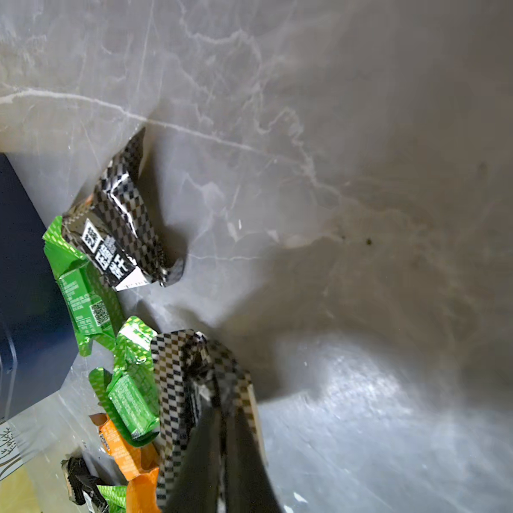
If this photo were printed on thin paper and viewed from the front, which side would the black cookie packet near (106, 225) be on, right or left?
left
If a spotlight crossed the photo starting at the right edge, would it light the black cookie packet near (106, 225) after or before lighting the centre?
after
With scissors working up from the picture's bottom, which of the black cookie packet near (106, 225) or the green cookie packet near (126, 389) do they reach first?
the green cookie packet
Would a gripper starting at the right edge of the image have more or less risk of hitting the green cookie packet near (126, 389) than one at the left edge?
less
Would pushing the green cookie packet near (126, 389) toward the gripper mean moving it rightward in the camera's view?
yes
